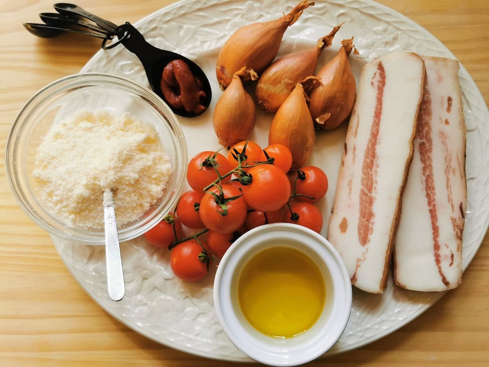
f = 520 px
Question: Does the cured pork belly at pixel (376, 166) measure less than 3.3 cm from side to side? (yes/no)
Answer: no

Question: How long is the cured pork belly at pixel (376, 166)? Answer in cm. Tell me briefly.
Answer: My estimate is 16.3 cm.

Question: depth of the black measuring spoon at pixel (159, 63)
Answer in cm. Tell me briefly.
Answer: About 37.7 cm.

